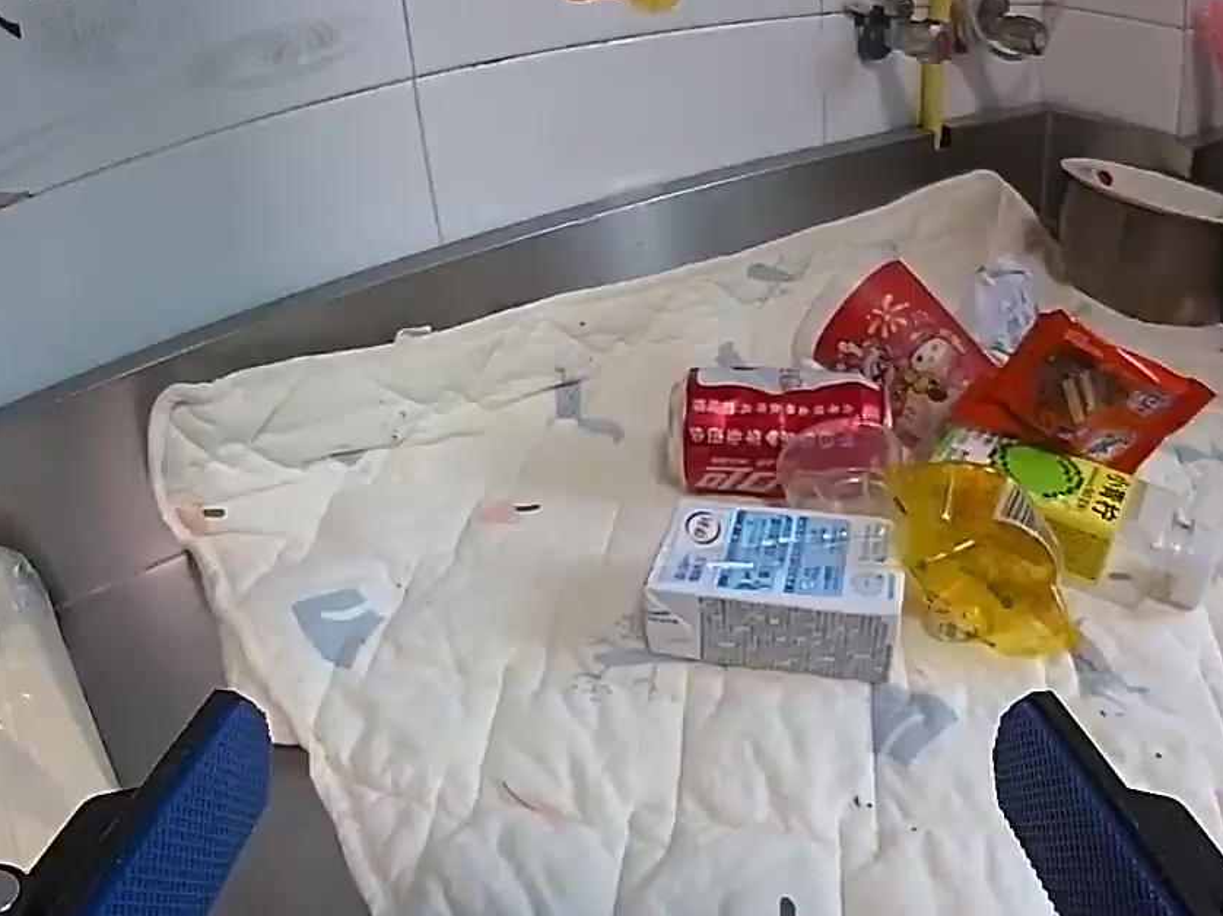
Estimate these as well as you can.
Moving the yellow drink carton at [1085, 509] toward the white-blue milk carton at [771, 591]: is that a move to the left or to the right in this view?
left
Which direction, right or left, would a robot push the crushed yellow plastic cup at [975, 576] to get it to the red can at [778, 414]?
left
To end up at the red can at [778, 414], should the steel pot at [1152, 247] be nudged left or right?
left
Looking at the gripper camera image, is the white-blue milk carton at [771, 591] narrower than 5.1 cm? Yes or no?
no
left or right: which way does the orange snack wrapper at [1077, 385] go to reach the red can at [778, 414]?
left
